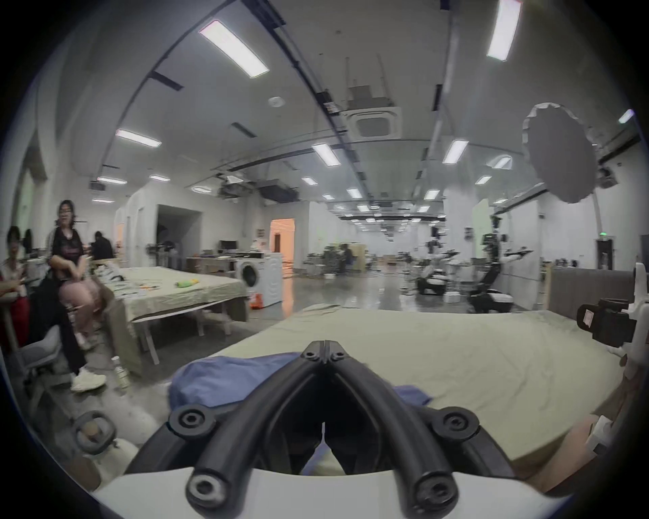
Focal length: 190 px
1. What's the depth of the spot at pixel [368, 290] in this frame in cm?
426 cm
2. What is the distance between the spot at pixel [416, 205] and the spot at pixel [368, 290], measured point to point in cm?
602 cm
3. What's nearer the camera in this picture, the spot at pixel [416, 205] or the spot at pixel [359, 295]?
the spot at pixel [359, 295]
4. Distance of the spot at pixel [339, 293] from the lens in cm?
383 cm
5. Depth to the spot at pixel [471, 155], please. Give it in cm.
492 cm
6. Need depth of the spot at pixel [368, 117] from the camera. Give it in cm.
283 cm
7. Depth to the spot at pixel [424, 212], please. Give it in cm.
798 cm
